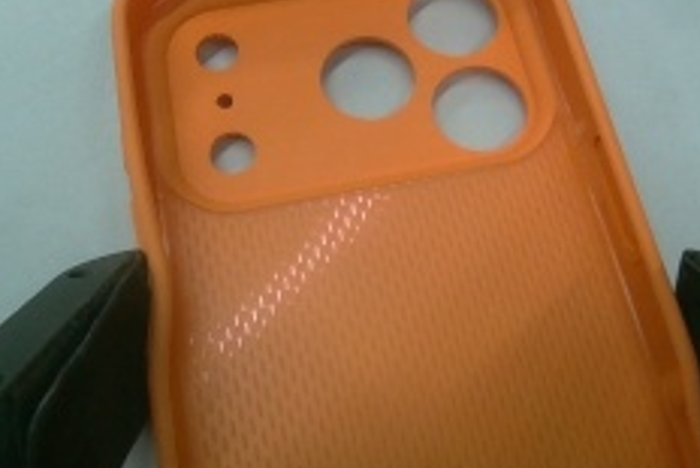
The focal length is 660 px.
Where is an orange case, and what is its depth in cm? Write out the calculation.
Position in the image: (429, 400)
Endpoints: (156, 304), (657, 250)
Apparent size = √((657 − 156)² + (304 − 250)²) = 504 px
Real size ≈ 6.9 cm
Depth = focal length × real size ÷ apparent size = 660 × 6.9 ÷ 504 = 9.0 cm
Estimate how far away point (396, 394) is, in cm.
9.0
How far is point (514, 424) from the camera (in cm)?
8.8
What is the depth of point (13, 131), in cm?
11.7
